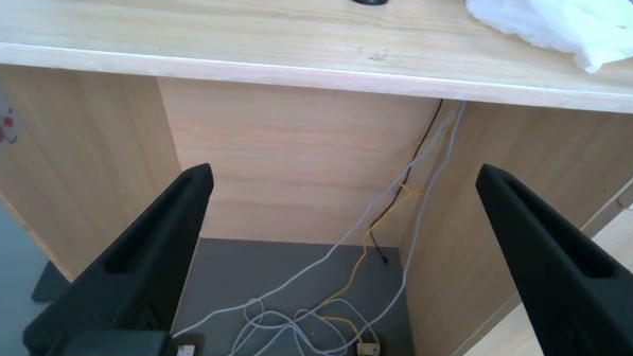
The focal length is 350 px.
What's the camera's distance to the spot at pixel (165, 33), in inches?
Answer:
~12.9in.
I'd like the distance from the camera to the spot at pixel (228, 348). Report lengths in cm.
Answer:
~108.0cm.
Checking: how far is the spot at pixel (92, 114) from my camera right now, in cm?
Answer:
~65.1cm.
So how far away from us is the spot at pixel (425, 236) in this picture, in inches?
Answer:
~42.8in.
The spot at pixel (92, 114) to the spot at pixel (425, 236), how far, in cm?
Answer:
~89.5cm.
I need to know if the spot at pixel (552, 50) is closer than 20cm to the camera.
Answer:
No.
